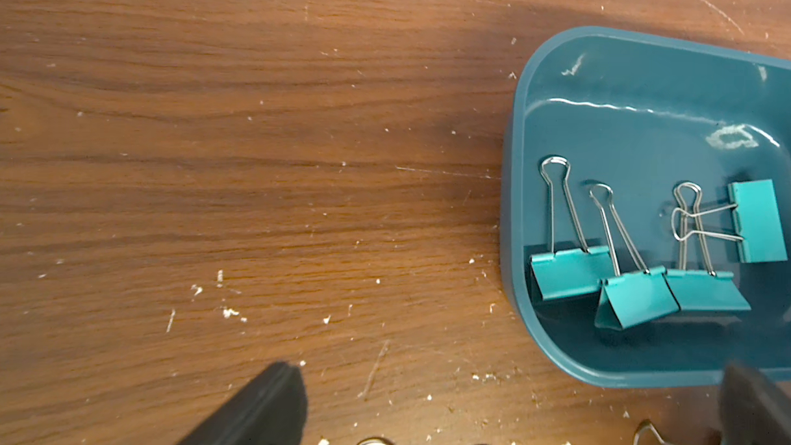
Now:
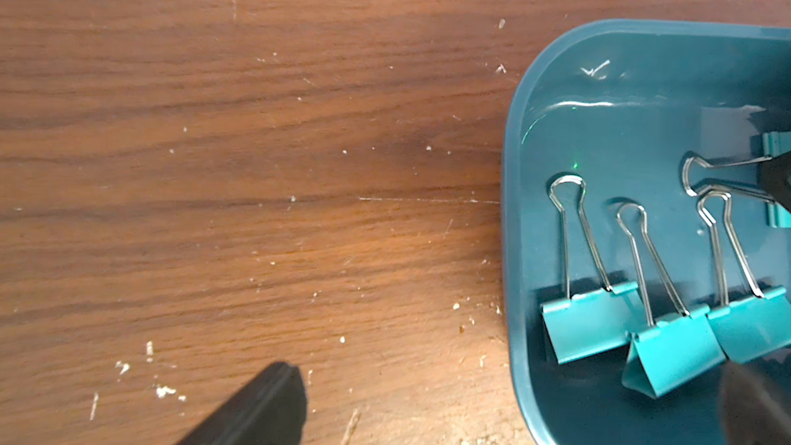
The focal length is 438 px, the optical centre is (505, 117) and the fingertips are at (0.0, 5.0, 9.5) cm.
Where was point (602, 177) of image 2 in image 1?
[581, 163]
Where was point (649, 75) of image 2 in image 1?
[623, 82]
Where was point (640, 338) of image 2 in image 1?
[608, 283]
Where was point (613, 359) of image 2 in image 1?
[589, 305]
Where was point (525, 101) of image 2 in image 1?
[526, 90]
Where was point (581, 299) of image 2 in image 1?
[563, 255]
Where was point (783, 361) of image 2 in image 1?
[727, 325]
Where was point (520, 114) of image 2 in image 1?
[522, 101]
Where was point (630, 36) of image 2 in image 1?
[608, 40]
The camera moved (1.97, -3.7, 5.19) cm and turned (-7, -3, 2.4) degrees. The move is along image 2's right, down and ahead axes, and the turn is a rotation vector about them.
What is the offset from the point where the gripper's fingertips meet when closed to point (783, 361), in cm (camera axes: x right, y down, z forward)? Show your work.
Same point in image 1: (727, 325)
Lens distortion: small
Without the rotation = (727, 325) rotated by (7, 3, -2.4) degrees = (752, 258)
Disparity in y = 258 - 361 = -103 px
Pixels from centre = 258 - 117 = 141 px
Depth = (focal length · move down - pixels from centre · move ahead) / disparity = (438 · (-3.7) - 141 · 5.19) / (-103) = (-1620.6 - 731.79) / (-103) = -2352.39 / (-103) = 22.8 cm
Right of the camera ≈ 14.5 cm
Down from the camera ≈ 11.8 cm
Offset = (right, down, depth) - fingertips = (14.5, 11.8, 22.8) - (0.0, 5.0, 9.5) = (14.5, 6.8, 13.3) cm
Between the fingers? no
